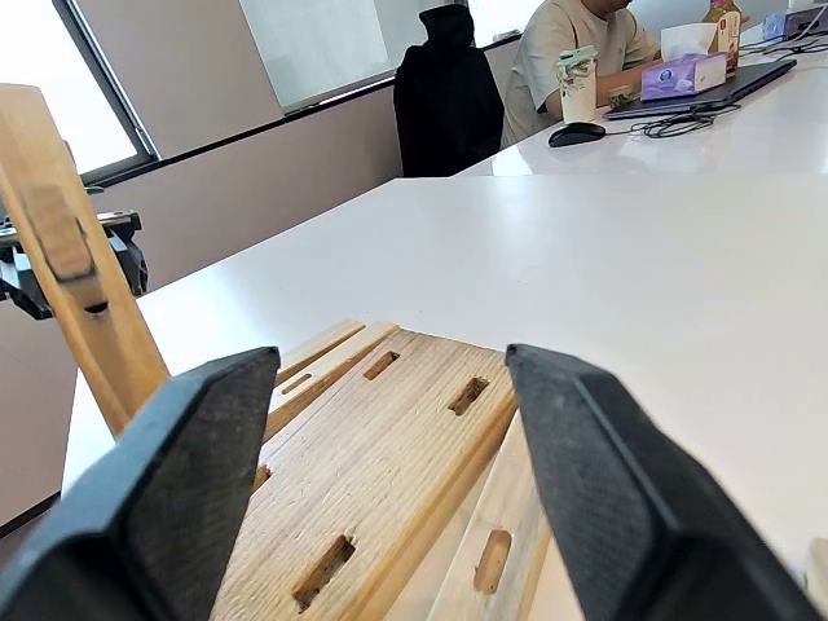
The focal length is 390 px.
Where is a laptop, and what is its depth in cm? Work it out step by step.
Location: (754, 76)
Edge pixels: (639, 117), (790, 69)
Span in the image = √((790 - 639)² + (117 - 69)²) = 158 px
Actual span ≈ 33.1 cm
Distance = focal length · actual span / span in the image = 390 · 33.1 / 158 = 81.7 cm
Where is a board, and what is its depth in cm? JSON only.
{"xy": [386, 453], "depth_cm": 23.0}
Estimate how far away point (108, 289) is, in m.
0.215
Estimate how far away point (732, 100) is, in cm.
71.3
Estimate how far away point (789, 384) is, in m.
0.231
